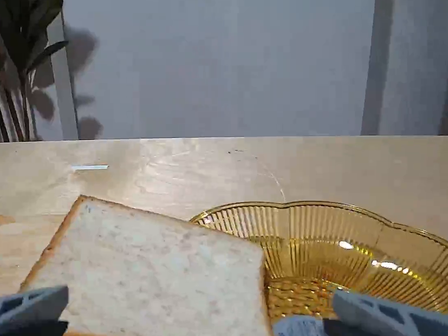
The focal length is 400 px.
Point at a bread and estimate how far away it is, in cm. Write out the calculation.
Pixel: (166, 304)
Edges: (33, 267), (270, 329)
Size in the image = √((270 − 33)² + (329 − 267)²) = 245 px
Real size ≈ 12.6 cm
Depth = focal length × real size / size in the image = 400 × 12.6 / 245 = 20.6 cm
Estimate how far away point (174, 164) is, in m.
0.468
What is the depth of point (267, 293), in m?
0.255
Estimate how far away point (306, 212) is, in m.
0.298
